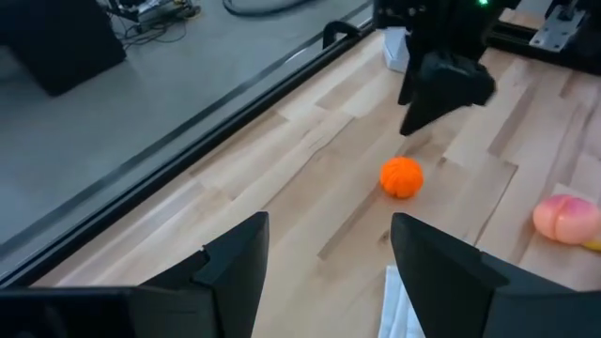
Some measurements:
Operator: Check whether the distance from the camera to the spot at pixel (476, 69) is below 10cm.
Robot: No.
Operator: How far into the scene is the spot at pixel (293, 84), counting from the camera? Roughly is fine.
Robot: 54cm.
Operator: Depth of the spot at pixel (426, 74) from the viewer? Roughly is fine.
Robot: 23cm.
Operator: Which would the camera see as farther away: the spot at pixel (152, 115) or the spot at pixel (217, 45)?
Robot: The spot at pixel (217, 45).
